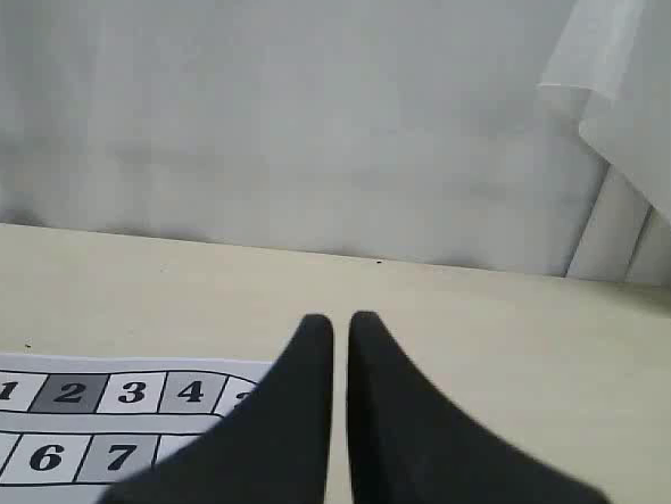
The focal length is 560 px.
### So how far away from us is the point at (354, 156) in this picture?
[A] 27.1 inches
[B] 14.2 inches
[A]

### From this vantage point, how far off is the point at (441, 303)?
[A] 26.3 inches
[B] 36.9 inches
[A]

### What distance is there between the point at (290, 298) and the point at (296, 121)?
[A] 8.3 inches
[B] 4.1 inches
[A]

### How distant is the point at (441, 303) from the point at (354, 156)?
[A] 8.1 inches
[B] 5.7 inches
[A]

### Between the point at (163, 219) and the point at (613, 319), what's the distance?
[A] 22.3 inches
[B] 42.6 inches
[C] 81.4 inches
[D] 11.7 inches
[A]

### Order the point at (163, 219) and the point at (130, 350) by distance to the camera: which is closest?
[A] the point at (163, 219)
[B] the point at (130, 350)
[B]

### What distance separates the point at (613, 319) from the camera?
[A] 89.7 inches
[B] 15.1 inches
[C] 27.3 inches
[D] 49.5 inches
[C]

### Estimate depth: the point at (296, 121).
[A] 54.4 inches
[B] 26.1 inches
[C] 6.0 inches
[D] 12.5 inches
[B]

